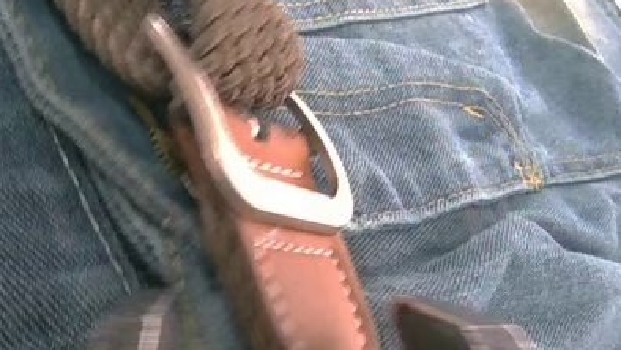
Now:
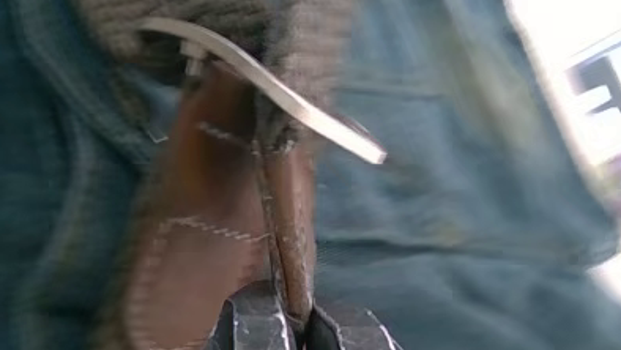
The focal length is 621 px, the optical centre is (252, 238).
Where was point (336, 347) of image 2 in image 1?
on the gripper
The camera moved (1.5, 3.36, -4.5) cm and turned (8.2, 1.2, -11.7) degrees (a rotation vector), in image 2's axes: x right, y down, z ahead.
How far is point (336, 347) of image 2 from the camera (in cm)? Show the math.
Same point in image 1: it moves with the camera, so can't triangulate
Estimated depth ≈ 7.7 cm
